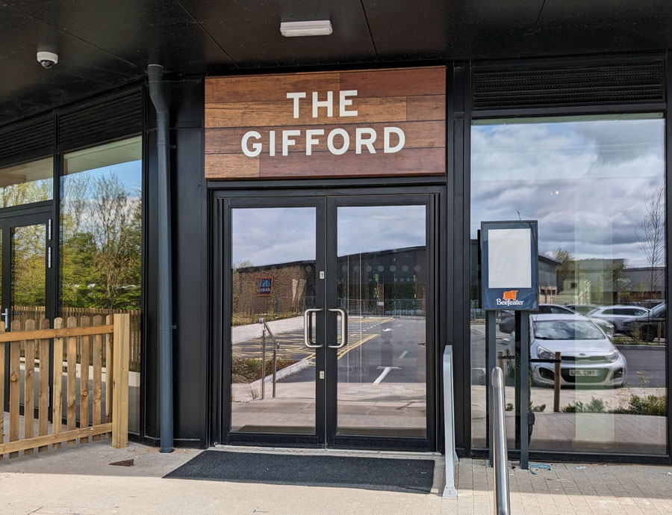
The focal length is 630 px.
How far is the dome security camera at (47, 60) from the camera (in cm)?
508.6
